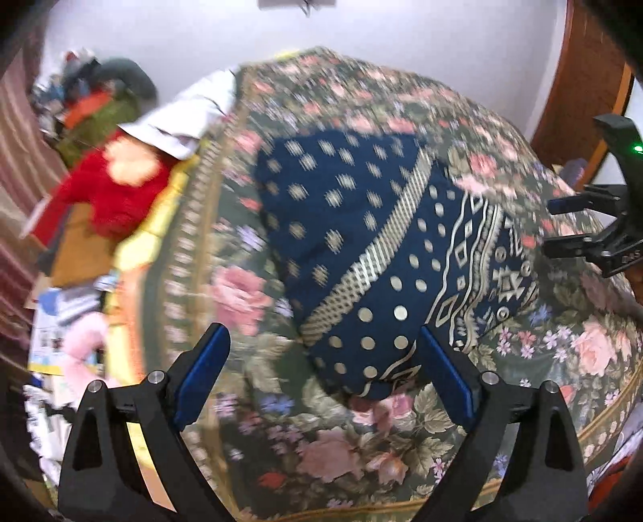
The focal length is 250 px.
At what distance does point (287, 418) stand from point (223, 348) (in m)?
0.116

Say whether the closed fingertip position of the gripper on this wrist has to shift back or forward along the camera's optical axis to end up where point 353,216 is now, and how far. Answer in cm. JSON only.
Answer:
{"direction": "forward", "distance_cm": 2.9}

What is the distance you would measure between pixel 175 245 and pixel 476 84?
6.726 feet

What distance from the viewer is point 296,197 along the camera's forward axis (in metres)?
0.165

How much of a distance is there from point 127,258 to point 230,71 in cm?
66.1

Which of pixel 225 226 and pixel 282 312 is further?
pixel 225 226

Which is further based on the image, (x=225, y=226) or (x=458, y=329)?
(x=225, y=226)

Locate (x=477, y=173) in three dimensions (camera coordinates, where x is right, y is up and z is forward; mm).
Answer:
(235, 130, 305)

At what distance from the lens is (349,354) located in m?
0.139

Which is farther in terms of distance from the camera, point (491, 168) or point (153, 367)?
point (491, 168)

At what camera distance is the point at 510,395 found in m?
0.051

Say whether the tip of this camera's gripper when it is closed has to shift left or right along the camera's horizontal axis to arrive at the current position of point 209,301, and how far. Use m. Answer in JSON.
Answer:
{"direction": "left", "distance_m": 0.089}

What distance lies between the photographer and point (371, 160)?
7.30 inches

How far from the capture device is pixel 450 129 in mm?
358

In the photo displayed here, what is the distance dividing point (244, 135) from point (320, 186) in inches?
11.10

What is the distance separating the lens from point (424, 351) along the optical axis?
0.097 m

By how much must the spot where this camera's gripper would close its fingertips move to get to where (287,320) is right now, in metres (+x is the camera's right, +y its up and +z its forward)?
(-0.029, -0.017, 0.068)

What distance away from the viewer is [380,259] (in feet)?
0.492

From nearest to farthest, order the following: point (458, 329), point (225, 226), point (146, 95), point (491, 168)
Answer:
1. point (458, 329)
2. point (225, 226)
3. point (491, 168)
4. point (146, 95)

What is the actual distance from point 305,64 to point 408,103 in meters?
0.375

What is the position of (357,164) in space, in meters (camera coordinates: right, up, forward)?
(0.026, 0.073, 0.179)

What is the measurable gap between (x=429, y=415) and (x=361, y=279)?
131 millimetres

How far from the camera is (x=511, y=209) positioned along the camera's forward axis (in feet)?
0.829

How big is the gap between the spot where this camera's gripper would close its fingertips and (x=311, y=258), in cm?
4.2

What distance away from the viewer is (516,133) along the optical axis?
17.04 inches

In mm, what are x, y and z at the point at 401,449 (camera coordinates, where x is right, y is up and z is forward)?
(65, -158, 151)

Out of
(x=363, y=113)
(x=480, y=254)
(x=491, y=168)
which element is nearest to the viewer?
(x=480, y=254)
